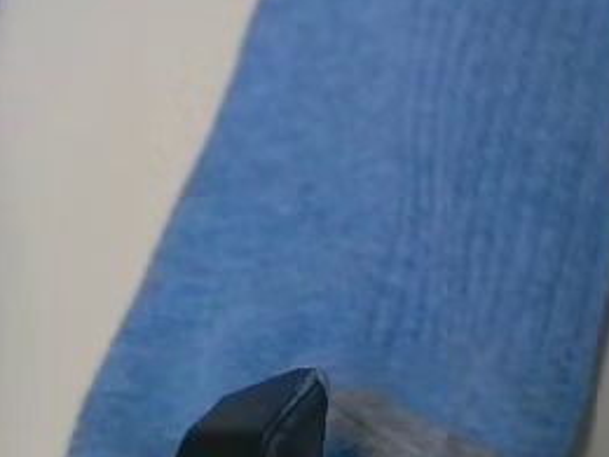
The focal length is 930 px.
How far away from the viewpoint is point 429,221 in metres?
0.111

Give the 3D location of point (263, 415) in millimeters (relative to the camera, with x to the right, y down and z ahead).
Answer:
(-4, 16, 81)

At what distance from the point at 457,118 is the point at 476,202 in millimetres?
13

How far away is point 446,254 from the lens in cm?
10.8

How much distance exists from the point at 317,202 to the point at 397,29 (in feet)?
0.089

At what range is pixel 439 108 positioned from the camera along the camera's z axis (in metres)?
0.118

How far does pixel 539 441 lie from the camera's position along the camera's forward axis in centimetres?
9.5

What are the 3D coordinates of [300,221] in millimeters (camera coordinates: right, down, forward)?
(0, -1, 124)

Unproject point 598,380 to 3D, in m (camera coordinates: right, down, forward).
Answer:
(0.034, 0.018, 0.106)

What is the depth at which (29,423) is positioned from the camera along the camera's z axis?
0.156 meters

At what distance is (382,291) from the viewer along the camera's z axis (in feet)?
0.357

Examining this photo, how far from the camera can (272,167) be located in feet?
0.440

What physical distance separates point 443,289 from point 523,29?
0.041m

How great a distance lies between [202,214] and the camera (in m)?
0.138

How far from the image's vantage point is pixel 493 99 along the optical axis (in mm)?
117
